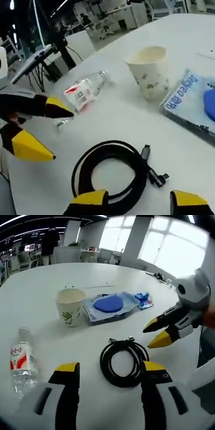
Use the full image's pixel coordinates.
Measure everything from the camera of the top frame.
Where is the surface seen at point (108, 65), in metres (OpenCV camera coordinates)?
(0.000, -0.134, 0.455)

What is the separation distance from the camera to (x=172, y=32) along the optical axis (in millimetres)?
494

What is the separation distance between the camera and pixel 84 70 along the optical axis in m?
0.519

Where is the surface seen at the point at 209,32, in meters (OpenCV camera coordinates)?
(0.352, -0.296, 0.387)

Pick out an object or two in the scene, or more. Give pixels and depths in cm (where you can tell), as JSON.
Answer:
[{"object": "water bottle", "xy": [84, 90]}, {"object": "paper cup", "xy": [149, 69], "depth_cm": 20.2}, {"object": "black coiled cable", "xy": [109, 147]}]

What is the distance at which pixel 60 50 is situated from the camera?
0.650m

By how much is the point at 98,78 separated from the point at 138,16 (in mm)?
3571

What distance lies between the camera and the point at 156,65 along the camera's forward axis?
0.194m

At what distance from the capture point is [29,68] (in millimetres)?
479

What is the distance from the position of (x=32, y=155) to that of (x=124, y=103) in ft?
0.645

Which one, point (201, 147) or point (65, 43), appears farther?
point (65, 43)

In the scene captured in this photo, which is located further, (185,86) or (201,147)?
(185,86)

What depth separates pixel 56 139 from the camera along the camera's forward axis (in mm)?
303

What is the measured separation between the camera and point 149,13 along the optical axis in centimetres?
280.2

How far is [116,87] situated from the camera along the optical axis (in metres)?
0.336

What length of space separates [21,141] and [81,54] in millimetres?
2016

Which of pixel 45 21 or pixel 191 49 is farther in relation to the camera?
pixel 45 21

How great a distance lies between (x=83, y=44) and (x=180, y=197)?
2.125m
